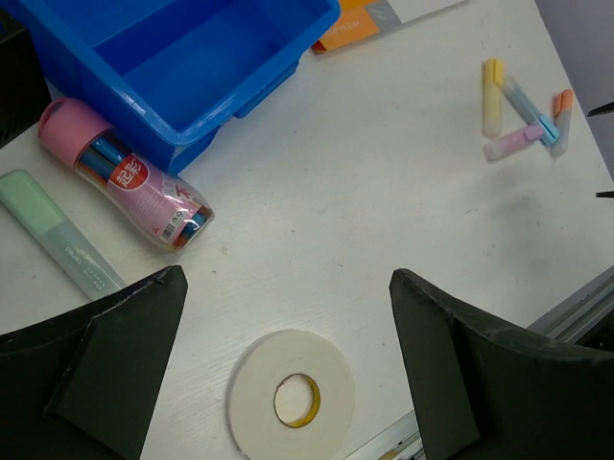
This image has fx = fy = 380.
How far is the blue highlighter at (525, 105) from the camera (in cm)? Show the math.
Actual span ≈ 11.6 cm
Opposite edges: (505, 79), (555, 142)
Span in pixels = √((555 − 505)² + (142 − 79)²) = 80 px
Depth = focal length × actual span ÷ span in pixels = 380 × 11.6 ÷ 80 = 55.1 cm
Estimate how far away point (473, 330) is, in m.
0.083
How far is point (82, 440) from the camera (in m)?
0.084
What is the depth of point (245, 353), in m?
0.303
